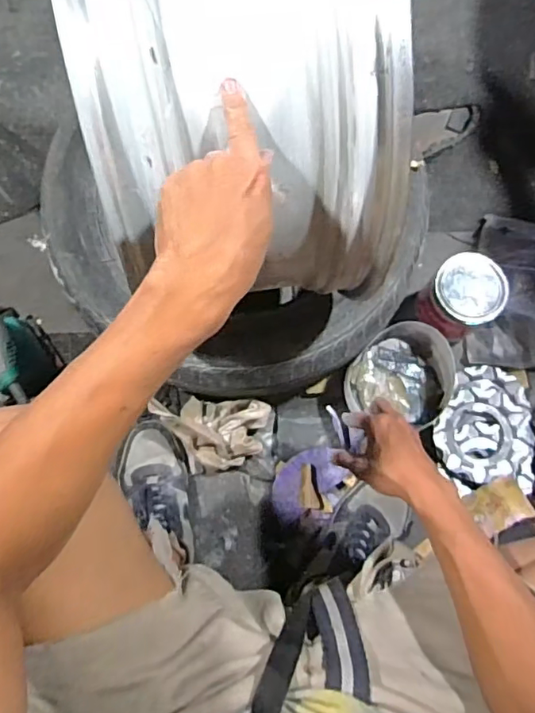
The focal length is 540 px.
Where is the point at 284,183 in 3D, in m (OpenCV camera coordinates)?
(0.014, -0.145, 0.448)

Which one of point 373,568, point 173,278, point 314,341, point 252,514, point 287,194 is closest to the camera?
point 173,278

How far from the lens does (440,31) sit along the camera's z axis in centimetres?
100.6

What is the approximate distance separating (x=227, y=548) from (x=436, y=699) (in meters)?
0.393

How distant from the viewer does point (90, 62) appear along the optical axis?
1.213 ft

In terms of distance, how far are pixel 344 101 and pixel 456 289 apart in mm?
422

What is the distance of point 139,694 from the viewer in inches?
16.39

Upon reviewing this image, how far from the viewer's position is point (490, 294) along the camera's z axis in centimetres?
75.5

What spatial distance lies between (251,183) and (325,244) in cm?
15.9

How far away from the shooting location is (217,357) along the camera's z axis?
70.3 cm

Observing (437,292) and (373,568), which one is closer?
(373,568)

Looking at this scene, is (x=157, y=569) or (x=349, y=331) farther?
(x=349, y=331)

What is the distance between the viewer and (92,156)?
0.377 meters

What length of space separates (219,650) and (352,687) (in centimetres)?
11.7

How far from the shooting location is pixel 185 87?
1.324ft

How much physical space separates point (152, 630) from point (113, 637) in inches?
1.62

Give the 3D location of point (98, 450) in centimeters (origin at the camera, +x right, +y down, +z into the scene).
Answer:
(-10.3, 5.8, 32.9)

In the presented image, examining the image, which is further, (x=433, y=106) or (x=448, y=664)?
(x=433, y=106)

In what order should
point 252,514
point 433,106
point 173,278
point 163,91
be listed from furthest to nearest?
point 433,106
point 252,514
point 163,91
point 173,278

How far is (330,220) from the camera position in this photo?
0.473 metres

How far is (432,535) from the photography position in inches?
20.37

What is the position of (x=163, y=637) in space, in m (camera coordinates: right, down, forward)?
(-0.090, 0.243, 0.465)

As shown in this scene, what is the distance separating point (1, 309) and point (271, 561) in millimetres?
585
